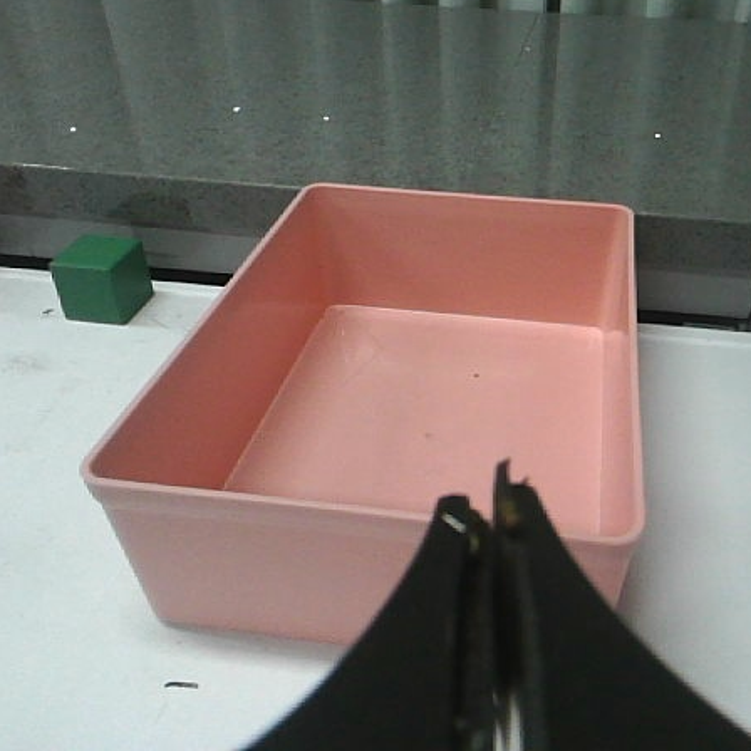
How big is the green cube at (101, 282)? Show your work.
Physical span ≈ 6.6 cm
Endpoints: (101, 237), (101, 322)
Span in pixels = 322 - 237 = 85 px
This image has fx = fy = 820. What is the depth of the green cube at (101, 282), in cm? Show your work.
Distance = focal length · physical span / span in pixels = 820 · 6.6 / 85 = 63.7 cm
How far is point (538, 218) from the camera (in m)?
0.587
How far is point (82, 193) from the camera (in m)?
0.647
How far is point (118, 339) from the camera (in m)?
0.613
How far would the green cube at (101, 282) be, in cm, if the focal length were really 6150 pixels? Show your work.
Distance = focal length · physical span / span in pixels = 6150 · 6.6 / 85 = 477.5 cm
